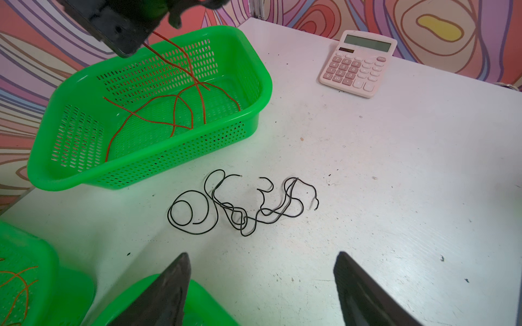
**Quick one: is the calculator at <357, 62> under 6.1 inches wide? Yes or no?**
yes

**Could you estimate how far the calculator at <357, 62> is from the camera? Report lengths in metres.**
Measured from the camera, the calculator at <357, 62> is 0.403 metres away.

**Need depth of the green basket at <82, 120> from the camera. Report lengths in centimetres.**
The distance from the camera to the green basket at <82, 120> is 35.8 centimetres.

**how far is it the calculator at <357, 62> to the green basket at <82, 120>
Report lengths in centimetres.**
From the calculator at <357, 62> to the green basket at <82, 120> it is 58.1 centimetres.

